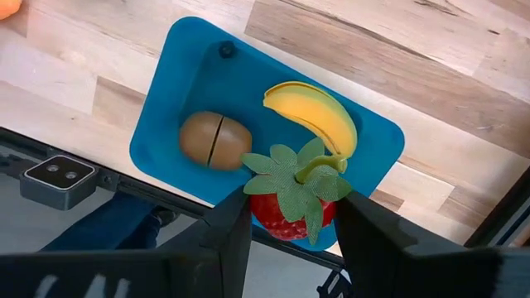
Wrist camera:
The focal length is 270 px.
(1) With two side-by-side cameras at this spot, which would have the bigger pixel offset between views: the strawberry near column 287, row 231 or the banana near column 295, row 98?
Solution: The strawberry
(2) Moving the strawberry near column 287, row 231 and the banana only sideways so that one eclipses the other as seen from the camera, which gets eclipsed, the banana or the strawberry near column 287, row 231?
Solution: The banana
